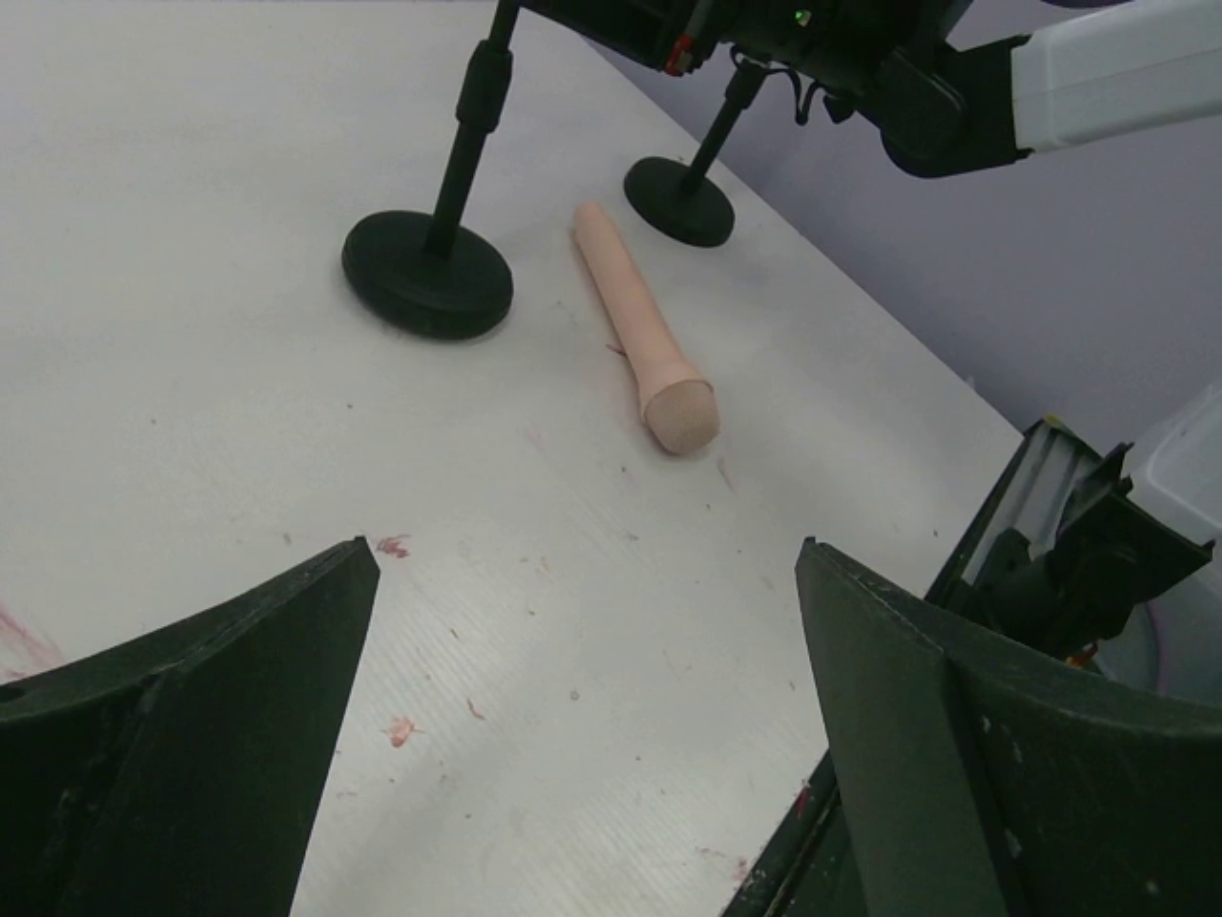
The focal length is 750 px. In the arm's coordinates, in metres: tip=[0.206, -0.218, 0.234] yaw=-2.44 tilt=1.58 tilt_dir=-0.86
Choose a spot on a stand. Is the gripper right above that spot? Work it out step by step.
Stand: at (417, 268)
Spot straight below the gripper: (388, 837)
Offset right in the picture ≈ -0.051 m (measured parallel to the ground, though from here the point appears right of the landing spot)
Offset up in the picture ≈ 0.314 m
Picture right, in the arm's axes = (cos(yaw), sin(yaw)) = (cos(-2.44), sin(-2.44)) = (-0.764, -0.645)
Picture up, in the arm's axes = (-sin(yaw), cos(yaw)) = (0.645, -0.764)
Move = offset right × picture right + offset up × picture up = -0.051 × (-0.764, -0.645) + 0.314 × (0.645, -0.764) = (0.241, -0.207) m
Goal = tip + move = (0.206, -0.218) + (0.241, -0.207) = (0.447, -0.425) m
Length of the move = √(0.241² + (-0.207)²) = 0.318 m
Lined up (within 0.02 m)? 0.318 ≥ 0.02, so no
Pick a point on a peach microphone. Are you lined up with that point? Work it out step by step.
Peach microphone: at (676, 396)
Spot straight below the gripper: (388, 837)
Offset right in the picture ≈ 0.121 m
Offset up in the picture ≈ 0.259 m
Picture right, in the arm's axes = (cos(yaw), sin(yaw)) = (cos(-2.44), sin(-2.44)) = (-0.764, -0.645)
Picture up, in the arm's axes = (-sin(yaw), cos(yaw)) = (0.645, -0.764)
Move = offset right × picture right + offset up × picture up = 0.121 × (-0.764, -0.645) + 0.259 × (0.645, -0.764) = (0.075, -0.276) m
Goal = tip + move = (0.206, -0.218) + (0.075, -0.276) = (0.281, -0.494) m
Length of the move = √(0.075² + (-0.276)²) = 0.286 m
Lined up (within 0.02 m)? 0.286 ≥ 0.02, so no
